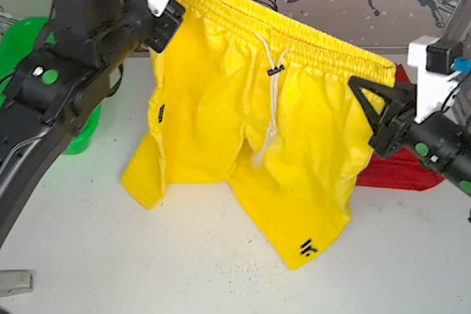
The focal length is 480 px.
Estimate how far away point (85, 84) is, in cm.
47.2
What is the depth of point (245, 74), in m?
0.73
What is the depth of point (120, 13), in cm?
49.3
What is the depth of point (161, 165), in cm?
88.0
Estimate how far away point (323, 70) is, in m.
0.65
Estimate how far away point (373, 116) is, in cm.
60.7
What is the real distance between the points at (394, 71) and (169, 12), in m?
0.28
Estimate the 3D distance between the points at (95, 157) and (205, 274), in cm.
32.9
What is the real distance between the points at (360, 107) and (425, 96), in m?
0.10
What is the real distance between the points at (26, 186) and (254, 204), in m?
0.60
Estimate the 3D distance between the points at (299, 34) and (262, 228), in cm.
45.0
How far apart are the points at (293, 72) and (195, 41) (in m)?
0.17
